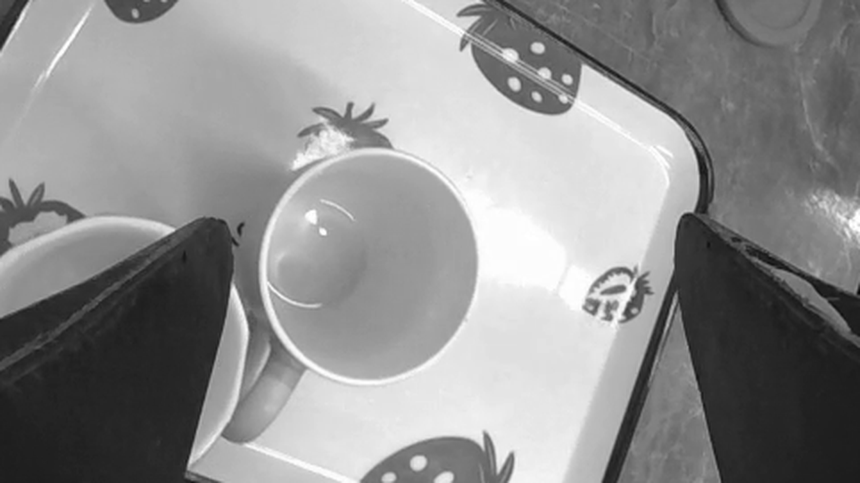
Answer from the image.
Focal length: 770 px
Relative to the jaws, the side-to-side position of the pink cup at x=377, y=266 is 3.4 centimeters to the left.
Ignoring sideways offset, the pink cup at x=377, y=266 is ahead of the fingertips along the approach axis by 9.6 centimeters.
